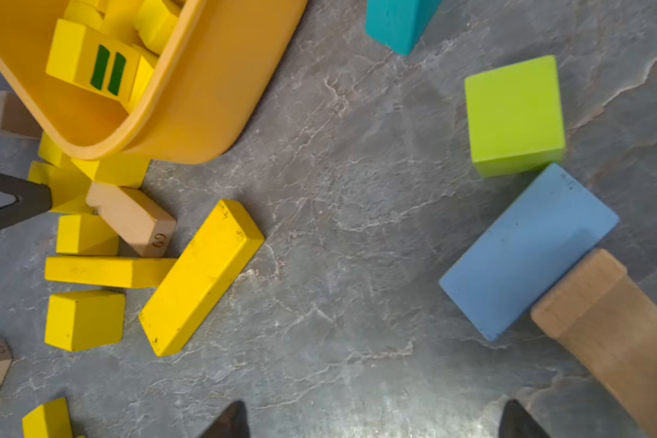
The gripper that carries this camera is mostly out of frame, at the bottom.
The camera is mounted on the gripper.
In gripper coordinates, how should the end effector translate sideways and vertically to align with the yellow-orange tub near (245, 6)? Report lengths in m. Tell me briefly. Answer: Move 0.06 metres to the left and 0.10 metres up.
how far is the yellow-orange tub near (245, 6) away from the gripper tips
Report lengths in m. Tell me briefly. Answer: Roughly 0.16 metres.
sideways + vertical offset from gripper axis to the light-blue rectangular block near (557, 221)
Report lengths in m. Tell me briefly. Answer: It needs 0.07 metres to the right and 0.03 metres up.
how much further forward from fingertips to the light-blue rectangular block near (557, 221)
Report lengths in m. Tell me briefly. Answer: Close to 0.05 metres.
